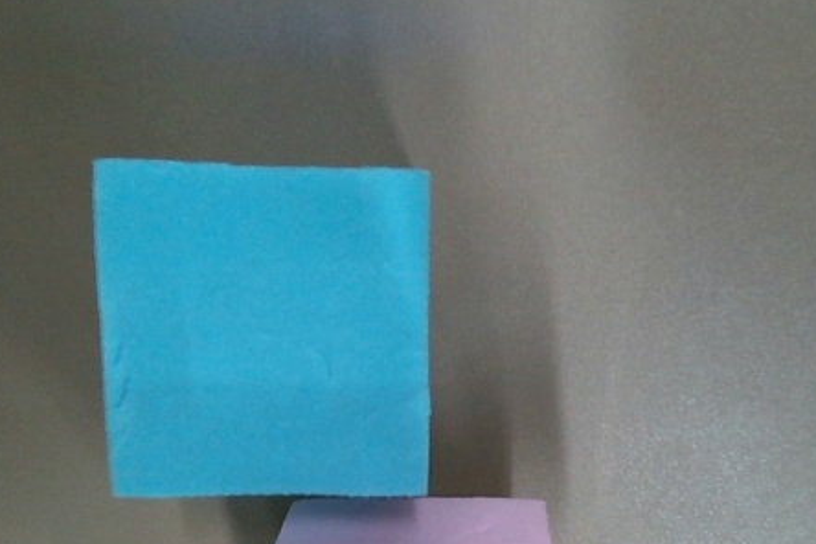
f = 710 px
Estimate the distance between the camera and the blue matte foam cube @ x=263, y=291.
4.9 inches
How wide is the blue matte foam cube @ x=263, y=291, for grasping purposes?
2.2 inches
